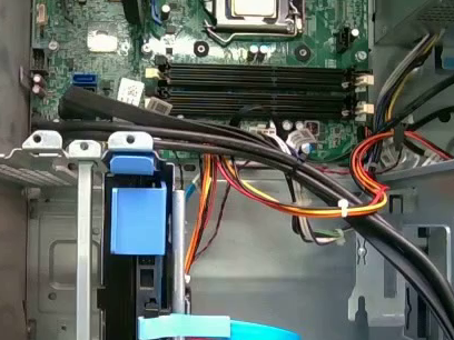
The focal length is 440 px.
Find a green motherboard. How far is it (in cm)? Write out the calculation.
Position in the image: (85, 36)
Edge pixels: (32, 31), (366, 31)
Size in pixels = 366 - 32 = 334 px
Physical size: about 24.5 cm
Distance from the camera = focal length * physical size / size in pixels = 440 * 24.5 / 334 = 32.3 cm
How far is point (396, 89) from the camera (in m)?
0.317
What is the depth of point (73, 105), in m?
0.255
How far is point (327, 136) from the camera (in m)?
0.322
